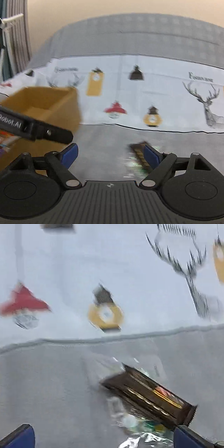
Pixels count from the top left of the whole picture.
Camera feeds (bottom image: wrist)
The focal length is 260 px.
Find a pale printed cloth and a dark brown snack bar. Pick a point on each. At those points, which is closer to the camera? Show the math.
Pale printed cloth: at (77, 272), depth ~ 41.0 cm
Dark brown snack bar: at (149, 398), depth ~ 31.3 cm
Compare the depths: 31.3 < 41.0
Closer: dark brown snack bar
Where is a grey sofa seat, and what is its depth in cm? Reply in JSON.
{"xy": [29, 384], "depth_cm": 30.8}
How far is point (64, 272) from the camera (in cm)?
40.1
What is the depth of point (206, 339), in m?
0.478
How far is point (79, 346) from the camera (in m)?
0.377
